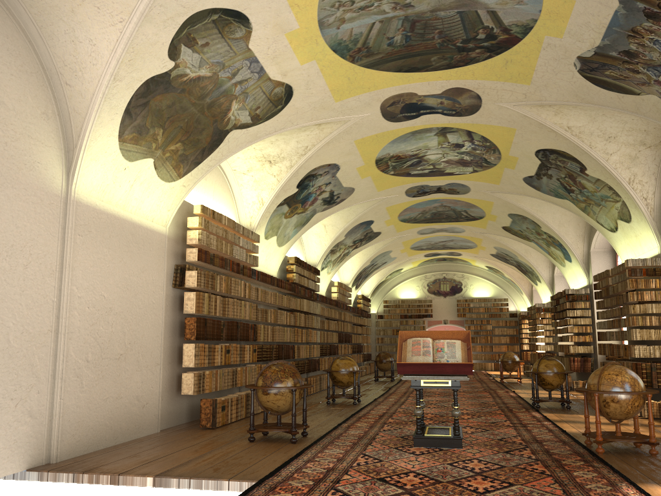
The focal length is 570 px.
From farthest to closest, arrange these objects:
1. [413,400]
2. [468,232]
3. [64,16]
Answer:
[468,232] → [413,400] → [64,16]

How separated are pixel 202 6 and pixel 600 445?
920 cm

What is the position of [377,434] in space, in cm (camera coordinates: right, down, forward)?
(89, 335, 1092)

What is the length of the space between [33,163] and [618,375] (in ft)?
31.6

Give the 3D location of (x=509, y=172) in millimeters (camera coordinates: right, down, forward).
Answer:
(5685, -2771, 18165)

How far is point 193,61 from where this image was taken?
9588mm

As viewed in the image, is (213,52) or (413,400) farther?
(413,400)

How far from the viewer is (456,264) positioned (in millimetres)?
40373

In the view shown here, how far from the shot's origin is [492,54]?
1130 centimetres

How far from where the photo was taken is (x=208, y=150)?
1202 centimetres

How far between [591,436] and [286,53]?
8518 mm

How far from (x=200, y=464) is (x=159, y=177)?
558cm

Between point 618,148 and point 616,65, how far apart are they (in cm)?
414

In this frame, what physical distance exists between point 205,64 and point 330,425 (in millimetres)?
7672

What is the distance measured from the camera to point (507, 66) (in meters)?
11.6

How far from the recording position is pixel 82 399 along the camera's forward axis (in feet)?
30.1

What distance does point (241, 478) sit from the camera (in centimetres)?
750

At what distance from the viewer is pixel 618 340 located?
15.5 meters

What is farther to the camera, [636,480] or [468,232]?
[468,232]

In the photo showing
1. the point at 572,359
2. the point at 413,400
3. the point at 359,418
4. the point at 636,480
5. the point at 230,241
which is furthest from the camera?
the point at 572,359

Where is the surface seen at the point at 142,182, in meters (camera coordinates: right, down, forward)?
(-3.53, -1.45, 10.78)

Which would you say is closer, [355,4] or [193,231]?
[355,4]

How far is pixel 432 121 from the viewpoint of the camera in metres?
14.9
